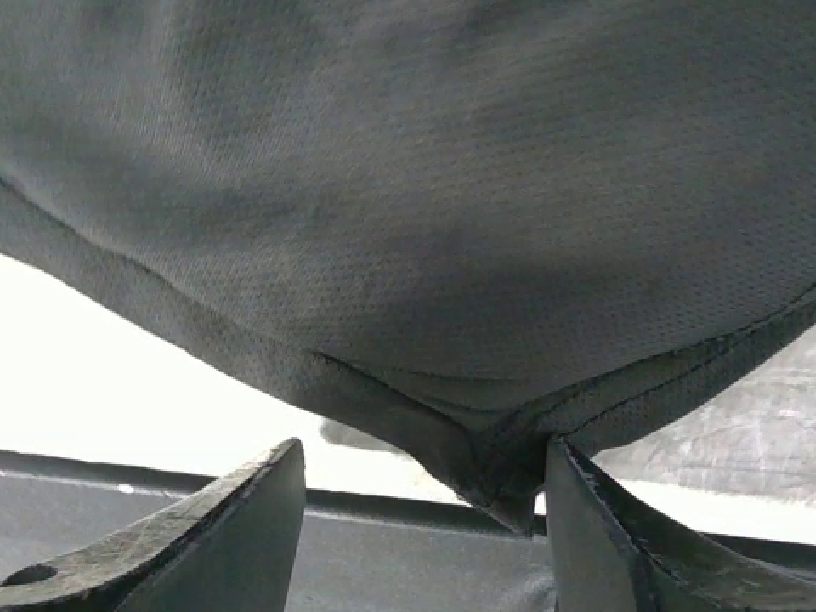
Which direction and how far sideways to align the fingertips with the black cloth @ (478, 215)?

0.011 m to the right.

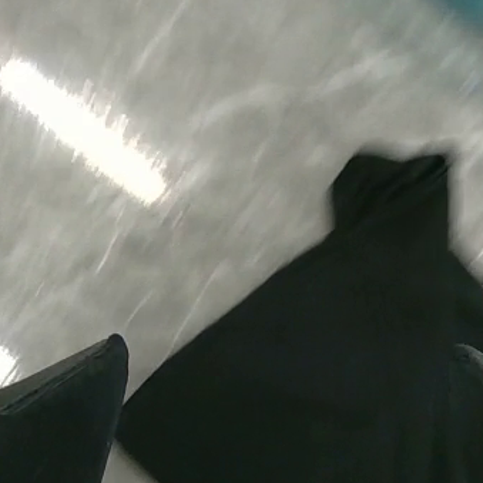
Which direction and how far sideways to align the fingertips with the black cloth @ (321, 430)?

0.012 m to the right.

